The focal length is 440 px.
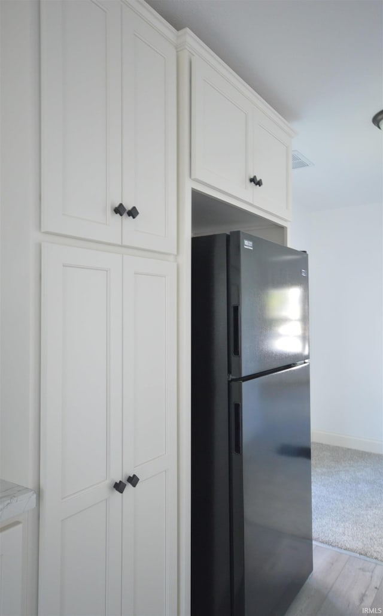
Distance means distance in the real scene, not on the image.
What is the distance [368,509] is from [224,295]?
92.4 inches

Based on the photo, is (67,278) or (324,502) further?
(324,502)

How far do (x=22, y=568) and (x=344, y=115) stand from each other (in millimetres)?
2493

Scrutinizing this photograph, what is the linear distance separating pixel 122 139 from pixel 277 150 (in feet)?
3.79

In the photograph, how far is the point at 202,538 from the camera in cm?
168

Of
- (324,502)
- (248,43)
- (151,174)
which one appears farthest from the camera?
(324,502)

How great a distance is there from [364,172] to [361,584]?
278cm

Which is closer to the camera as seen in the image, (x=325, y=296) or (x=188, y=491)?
(x=188, y=491)

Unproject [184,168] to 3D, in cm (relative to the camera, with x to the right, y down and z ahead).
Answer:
(-3, -52, 162)

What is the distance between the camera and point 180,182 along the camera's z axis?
63.9 inches

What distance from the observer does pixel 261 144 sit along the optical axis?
2096 millimetres

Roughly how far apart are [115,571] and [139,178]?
1229mm

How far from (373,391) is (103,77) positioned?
13.3ft

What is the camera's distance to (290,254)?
2.02m

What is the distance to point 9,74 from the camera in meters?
1.13

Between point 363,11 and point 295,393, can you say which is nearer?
point 363,11

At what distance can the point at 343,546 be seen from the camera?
2613 mm

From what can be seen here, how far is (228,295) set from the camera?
1.65 m

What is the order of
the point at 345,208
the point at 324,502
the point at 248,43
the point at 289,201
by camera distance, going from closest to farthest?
the point at 248,43
the point at 289,201
the point at 324,502
the point at 345,208

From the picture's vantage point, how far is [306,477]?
7.01ft

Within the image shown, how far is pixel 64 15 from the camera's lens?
3.88 ft

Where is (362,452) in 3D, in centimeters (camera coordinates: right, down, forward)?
(171, 145, 437)

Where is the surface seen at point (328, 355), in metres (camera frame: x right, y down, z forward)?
(1.48, 0.51, 4.70)
